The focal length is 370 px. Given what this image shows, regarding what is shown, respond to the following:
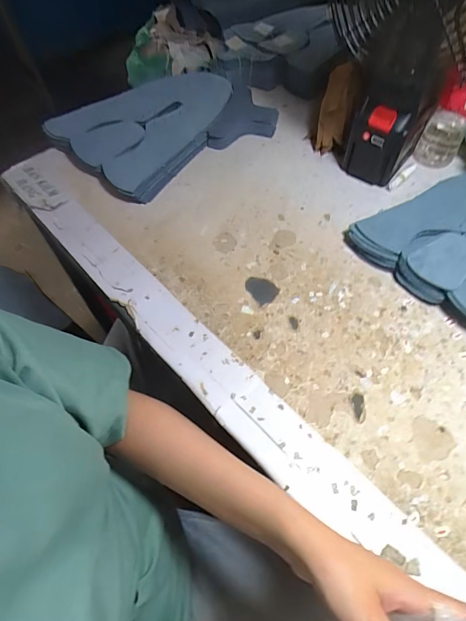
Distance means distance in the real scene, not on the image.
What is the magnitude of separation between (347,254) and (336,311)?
94 mm

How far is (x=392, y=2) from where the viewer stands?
1.201 ft

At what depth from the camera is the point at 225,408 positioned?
1.233ft

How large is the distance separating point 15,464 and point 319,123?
58.0 cm

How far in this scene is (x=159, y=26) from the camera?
126.6cm

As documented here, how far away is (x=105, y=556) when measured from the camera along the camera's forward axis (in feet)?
0.900

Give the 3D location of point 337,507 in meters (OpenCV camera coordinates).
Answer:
(0.095, 0.178, 0.329)

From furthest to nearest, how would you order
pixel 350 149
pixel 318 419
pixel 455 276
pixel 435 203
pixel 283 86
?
pixel 283 86 > pixel 350 149 > pixel 435 203 > pixel 455 276 > pixel 318 419

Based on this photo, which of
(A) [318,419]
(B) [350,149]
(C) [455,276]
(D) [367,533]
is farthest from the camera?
(B) [350,149]

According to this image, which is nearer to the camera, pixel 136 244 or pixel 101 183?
pixel 136 244

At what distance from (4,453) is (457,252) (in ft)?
1.615

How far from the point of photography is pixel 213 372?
39.5 centimetres

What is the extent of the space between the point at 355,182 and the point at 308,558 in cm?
49.2

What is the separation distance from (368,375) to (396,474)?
0.328 feet

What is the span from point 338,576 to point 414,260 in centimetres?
34.5

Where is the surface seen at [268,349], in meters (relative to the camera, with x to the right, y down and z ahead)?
(0.040, 0.044, 0.409)

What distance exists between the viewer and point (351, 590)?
235mm

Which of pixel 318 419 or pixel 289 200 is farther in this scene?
pixel 289 200

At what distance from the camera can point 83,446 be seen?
0.274 metres

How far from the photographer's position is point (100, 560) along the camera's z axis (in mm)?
265

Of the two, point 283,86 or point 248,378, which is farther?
point 283,86

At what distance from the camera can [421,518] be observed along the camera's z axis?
1.047 ft

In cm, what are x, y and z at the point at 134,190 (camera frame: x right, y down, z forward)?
(-13.7, -16.7, 52.3)
